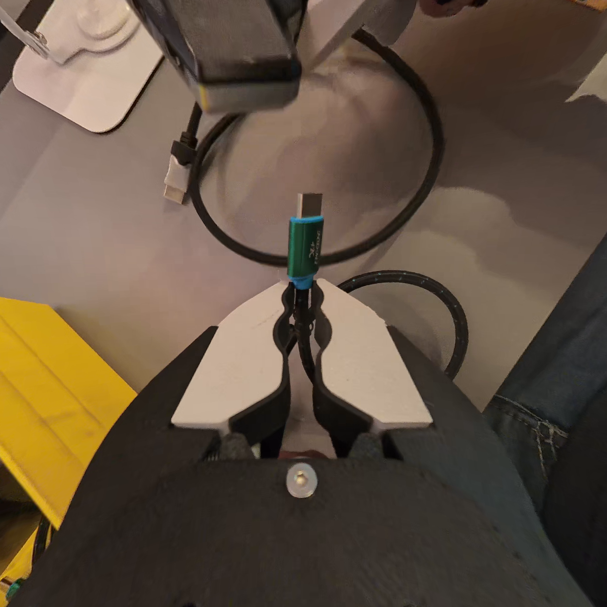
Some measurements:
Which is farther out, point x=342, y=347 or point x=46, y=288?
I think point x=46, y=288.
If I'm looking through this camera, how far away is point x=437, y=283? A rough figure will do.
Looks like 15 cm.
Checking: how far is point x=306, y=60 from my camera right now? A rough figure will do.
The depth is 12 cm.
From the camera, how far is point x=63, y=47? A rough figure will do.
Approximately 27 cm.
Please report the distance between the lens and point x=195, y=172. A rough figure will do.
The depth is 23 cm.
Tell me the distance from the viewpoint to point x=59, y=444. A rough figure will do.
It's about 14 cm away.
